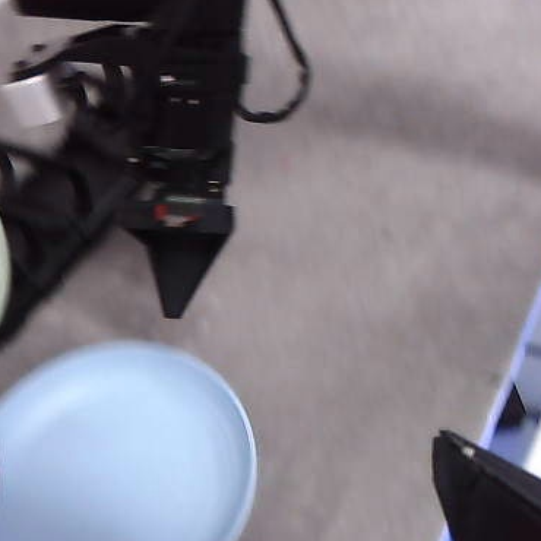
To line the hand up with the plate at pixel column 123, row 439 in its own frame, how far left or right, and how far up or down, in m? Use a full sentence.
To line the gripper up with the plate at pixel column 123, row 439 in its own frame, it should move 0.067 m to the left and 0.174 m down.

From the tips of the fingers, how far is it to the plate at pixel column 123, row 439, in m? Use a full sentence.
Right now, the plate at pixel column 123, row 439 is 0.355 m from the gripper tips.

